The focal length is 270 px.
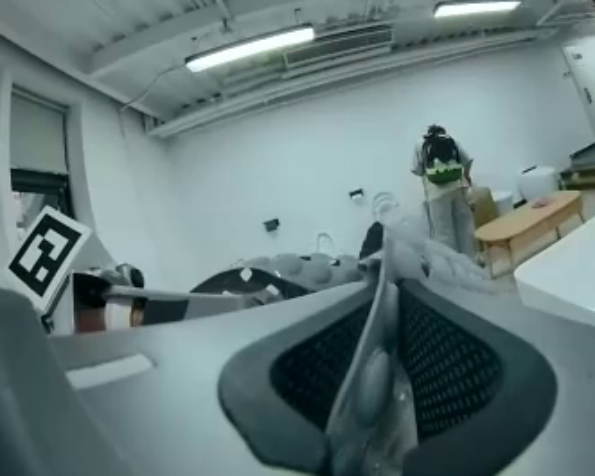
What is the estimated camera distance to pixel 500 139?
2.713 m

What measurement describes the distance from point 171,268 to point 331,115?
257.5 centimetres

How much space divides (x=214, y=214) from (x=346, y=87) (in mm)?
2257

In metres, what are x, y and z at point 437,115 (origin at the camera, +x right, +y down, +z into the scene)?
(1.696, -1.486, 2.832)

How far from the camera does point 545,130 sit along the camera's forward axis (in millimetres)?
2538

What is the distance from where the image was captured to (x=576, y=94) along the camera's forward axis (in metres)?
2.290

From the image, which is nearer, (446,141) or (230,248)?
(446,141)

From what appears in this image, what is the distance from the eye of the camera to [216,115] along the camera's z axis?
10.461ft

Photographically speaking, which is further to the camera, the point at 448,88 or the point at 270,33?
the point at 448,88

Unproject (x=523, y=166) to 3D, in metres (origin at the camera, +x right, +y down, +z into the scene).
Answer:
(2.979, -0.804, 2.710)

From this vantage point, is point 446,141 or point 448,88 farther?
point 448,88

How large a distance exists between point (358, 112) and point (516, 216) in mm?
2201

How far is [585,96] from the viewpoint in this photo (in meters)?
2.215

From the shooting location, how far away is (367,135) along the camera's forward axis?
3.050 m

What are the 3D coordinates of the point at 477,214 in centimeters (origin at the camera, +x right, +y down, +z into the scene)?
(167.4, -13.8, 223.0)

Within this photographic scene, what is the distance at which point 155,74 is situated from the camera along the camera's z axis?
249.1 centimetres

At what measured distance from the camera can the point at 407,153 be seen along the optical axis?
2.996 meters

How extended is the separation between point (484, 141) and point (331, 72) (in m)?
2.181

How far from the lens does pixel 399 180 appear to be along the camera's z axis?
10.079 ft

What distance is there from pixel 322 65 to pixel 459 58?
1935 mm

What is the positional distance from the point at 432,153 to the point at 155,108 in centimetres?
321.1
